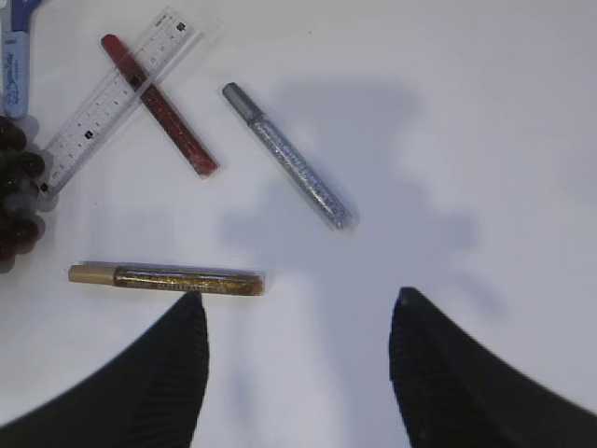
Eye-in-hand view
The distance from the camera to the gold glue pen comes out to 30.0 centimeters.
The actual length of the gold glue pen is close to 13.1 centimeters.
